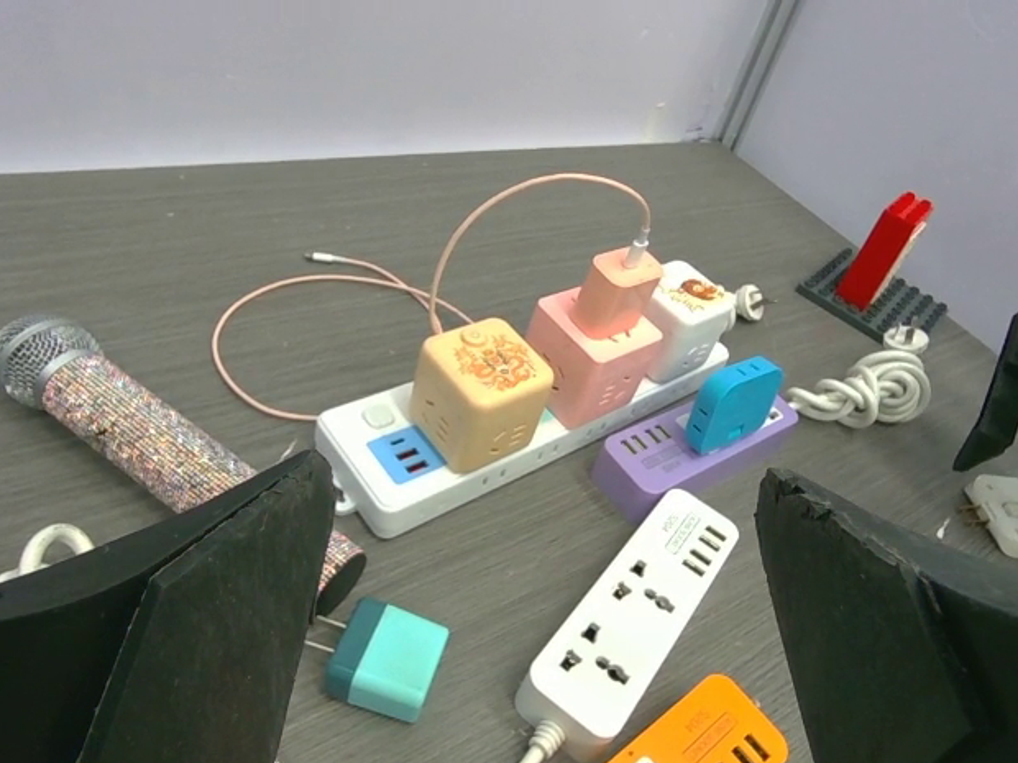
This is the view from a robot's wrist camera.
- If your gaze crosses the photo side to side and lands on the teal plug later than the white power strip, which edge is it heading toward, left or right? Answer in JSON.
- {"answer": "left"}
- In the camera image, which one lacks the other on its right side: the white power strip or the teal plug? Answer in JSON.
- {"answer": "the white power strip"}
